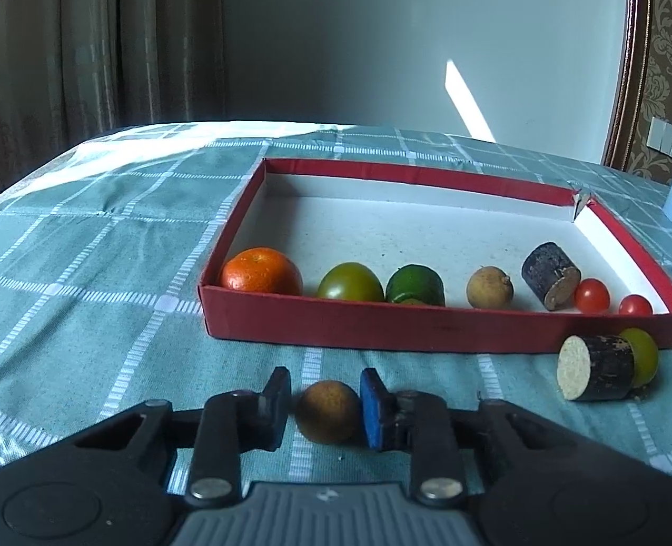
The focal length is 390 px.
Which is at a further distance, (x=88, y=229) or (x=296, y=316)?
(x=88, y=229)

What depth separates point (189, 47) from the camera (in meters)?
0.996

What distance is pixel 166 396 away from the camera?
6.32 inches

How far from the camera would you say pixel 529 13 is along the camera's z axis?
0.814 metres

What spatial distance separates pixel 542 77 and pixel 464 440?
1.144 m

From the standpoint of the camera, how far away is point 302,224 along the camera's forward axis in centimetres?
30.0

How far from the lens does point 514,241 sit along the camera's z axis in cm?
30.5

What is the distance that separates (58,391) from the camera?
15.1 centimetres

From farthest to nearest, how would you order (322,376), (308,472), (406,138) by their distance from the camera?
(406,138), (322,376), (308,472)

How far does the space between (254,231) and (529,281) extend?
198mm

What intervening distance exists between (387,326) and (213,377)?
0.282ft

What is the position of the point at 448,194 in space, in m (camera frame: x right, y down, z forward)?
(0.102, -0.071, 0.341)

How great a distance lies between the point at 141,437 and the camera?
73mm

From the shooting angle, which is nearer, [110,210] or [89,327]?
[89,327]

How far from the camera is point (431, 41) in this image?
3.134 ft

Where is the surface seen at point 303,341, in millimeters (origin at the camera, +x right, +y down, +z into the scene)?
(-16, 34, 193)

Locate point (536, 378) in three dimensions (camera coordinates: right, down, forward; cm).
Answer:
(10.8, 5.6, 18.5)

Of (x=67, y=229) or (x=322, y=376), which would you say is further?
(x=67, y=229)

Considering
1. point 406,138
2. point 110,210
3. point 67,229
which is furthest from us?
point 406,138

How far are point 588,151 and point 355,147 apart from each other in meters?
0.879

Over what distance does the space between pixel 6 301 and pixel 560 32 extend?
4.119 ft

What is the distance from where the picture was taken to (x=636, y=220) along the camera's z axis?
0.400m

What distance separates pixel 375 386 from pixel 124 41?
3.365 feet
